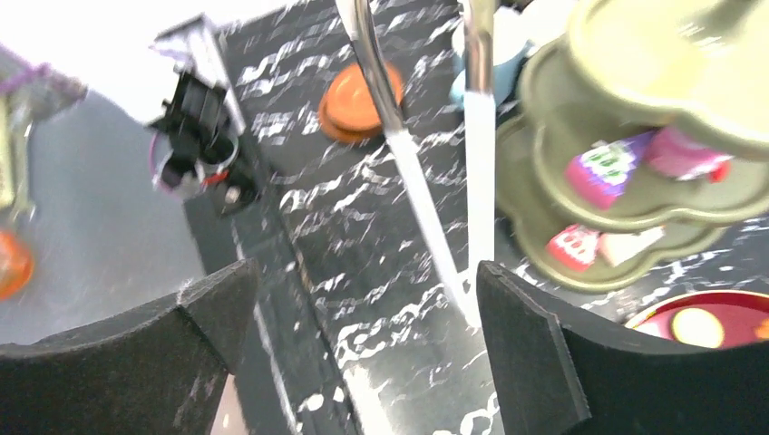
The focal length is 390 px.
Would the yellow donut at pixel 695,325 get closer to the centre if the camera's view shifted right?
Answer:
yes
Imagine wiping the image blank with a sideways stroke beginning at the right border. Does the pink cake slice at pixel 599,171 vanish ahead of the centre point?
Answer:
yes
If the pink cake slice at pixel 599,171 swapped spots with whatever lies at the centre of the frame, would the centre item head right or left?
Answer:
right
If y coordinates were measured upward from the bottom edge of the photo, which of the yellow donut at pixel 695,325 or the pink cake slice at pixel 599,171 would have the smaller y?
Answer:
the yellow donut
